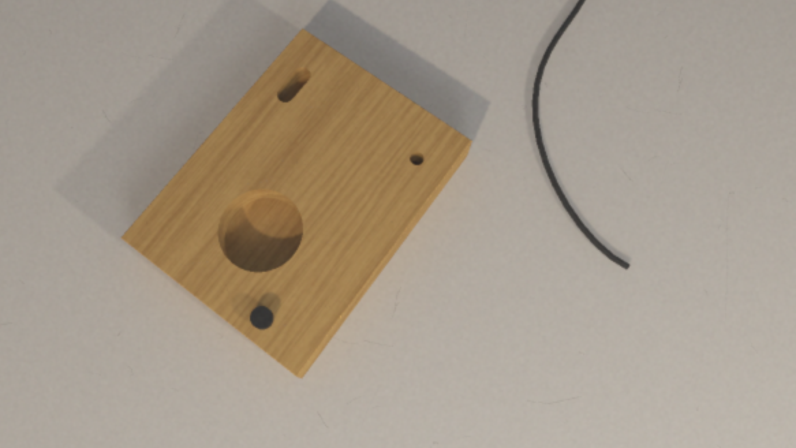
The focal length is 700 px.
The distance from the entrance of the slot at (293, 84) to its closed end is 16 mm.
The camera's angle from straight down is 15°.
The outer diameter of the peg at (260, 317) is 13 mm.
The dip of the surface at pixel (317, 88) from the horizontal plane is 0°.
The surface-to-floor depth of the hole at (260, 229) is 19 mm.
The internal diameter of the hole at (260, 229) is 51 mm.
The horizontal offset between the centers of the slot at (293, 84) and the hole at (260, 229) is 97 mm.
